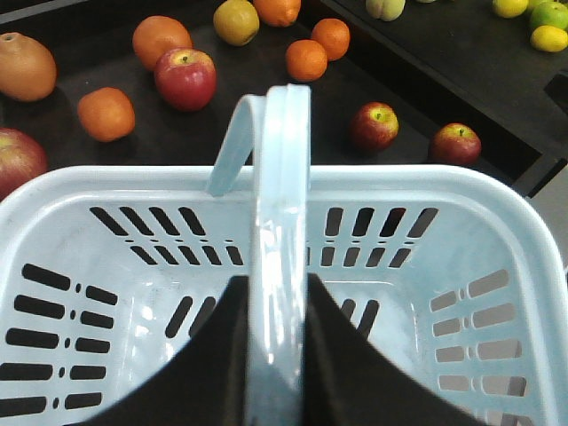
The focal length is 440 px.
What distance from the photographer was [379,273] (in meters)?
0.331

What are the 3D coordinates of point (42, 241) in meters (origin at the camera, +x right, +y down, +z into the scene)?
(-0.127, 0.025, 0.241)

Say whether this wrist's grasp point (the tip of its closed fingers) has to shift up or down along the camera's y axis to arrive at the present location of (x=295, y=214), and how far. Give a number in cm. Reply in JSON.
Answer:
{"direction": "up", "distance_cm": 2.6}

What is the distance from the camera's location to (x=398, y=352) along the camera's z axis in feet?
1.047

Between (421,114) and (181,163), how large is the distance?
1.403ft

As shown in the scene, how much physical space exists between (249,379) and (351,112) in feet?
2.304

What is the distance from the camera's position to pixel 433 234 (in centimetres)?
26.2

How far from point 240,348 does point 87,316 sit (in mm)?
246

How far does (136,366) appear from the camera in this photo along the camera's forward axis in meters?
0.323

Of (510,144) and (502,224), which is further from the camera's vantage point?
(510,144)

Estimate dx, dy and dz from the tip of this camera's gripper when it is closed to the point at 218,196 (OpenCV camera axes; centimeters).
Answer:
(-3.1, -2.9, 12.0)

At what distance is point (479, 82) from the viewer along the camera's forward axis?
2.802 ft

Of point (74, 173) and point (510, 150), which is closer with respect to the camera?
point (74, 173)

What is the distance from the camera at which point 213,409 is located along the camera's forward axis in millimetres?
61

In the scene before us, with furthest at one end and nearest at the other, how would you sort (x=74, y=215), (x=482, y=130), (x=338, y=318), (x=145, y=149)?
(x=482, y=130) → (x=145, y=149) → (x=74, y=215) → (x=338, y=318)

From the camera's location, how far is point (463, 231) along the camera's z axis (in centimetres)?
24.0

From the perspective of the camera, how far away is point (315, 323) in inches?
3.54

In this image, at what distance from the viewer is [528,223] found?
0.675 feet

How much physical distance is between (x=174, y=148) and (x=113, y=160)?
0.087 meters

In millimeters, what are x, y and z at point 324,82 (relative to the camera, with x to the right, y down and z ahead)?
(91, -206, 795)

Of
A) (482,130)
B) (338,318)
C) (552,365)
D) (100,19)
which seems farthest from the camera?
(100,19)

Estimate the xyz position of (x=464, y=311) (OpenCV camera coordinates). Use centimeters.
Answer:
(11.6, 7.1, 26.8)

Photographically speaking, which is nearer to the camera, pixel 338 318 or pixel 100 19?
pixel 338 318

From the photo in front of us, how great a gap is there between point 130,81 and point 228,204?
0.557 metres

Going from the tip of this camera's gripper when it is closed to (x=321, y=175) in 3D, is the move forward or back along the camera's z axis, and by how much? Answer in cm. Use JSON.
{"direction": "forward", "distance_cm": 10.5}

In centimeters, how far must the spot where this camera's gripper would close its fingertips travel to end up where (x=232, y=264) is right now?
21.8

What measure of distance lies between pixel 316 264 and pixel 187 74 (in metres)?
0.419
